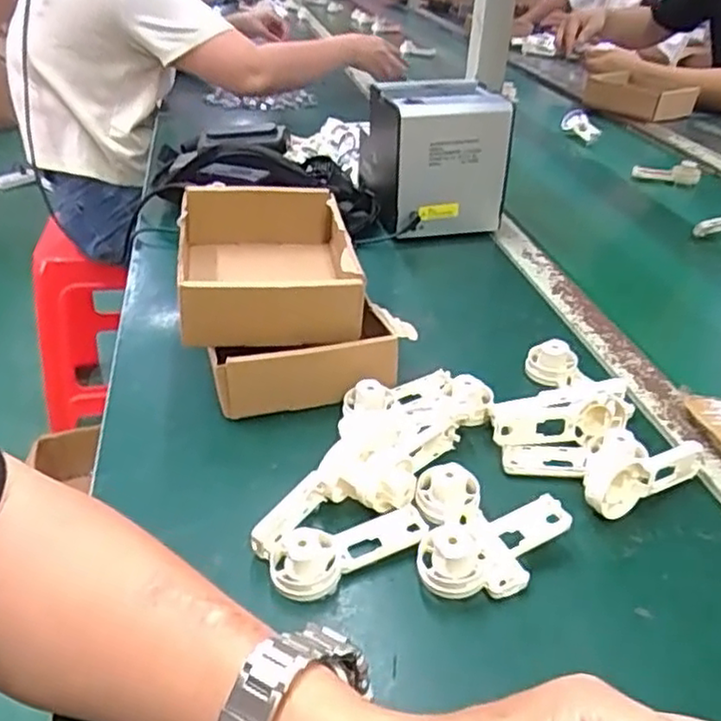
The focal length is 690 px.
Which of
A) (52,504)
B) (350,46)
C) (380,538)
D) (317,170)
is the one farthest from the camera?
(350,46)

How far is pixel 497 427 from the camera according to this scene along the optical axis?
0.472m

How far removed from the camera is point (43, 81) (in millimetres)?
1145

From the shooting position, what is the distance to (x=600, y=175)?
3.790 feet

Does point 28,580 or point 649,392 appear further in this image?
point 649,392

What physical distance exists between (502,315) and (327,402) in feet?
0.730

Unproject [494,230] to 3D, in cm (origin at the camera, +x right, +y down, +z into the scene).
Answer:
(15.3, -14.9, 78.9)

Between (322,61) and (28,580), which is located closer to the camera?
(28,580)

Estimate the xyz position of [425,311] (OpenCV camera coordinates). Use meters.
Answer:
(0.062, -0.047, 0.661)

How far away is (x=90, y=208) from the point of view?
4.071 feet

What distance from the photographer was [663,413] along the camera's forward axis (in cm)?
52.7

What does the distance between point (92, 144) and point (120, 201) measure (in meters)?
0.107

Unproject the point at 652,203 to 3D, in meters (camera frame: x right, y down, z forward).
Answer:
(0.466, -0.250, 1.103)

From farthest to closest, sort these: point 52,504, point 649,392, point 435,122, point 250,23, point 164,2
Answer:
point 250,23 > point 164,2 > point 435,122 > point 649,392 > point 52,504

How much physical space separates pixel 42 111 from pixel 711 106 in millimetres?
1357

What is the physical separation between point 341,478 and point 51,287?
1.134m

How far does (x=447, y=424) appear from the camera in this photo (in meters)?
0.470

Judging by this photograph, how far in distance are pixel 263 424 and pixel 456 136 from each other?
391 mm

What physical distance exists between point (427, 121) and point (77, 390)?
3.504ft

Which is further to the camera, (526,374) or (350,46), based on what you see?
(350,46)

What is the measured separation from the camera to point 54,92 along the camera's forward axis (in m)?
1.151

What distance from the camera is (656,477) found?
0.448 meters

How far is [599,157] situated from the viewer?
119.1 cm
